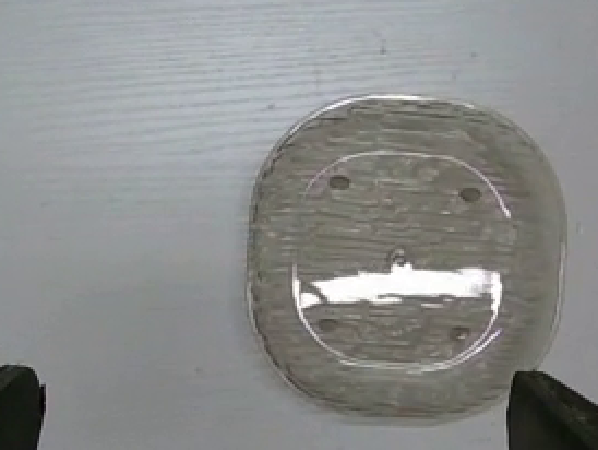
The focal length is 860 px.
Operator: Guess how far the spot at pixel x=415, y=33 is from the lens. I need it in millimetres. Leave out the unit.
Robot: 405
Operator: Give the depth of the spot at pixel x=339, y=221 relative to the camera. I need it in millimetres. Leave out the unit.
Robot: 396
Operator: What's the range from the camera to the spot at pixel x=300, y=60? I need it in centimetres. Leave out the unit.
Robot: 39.9
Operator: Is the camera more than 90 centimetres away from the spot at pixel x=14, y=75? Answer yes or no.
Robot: No.
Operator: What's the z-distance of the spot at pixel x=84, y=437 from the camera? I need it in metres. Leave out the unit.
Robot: 0.380
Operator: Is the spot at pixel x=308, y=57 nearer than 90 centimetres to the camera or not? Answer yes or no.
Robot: Yes.
